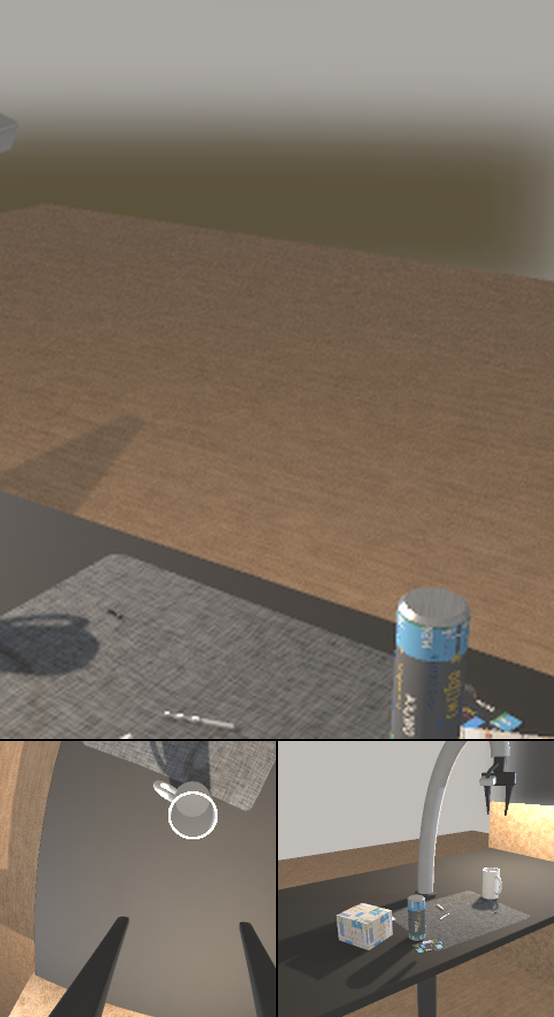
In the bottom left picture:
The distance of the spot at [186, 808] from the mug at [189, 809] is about 0.7 centimetres.
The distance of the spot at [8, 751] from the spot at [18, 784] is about 20.1 centimetres.
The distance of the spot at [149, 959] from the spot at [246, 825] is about 39.7 centimetres.
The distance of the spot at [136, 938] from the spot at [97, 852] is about 22.4 centimetres.
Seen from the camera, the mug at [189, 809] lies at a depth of 42.4 centimetres.
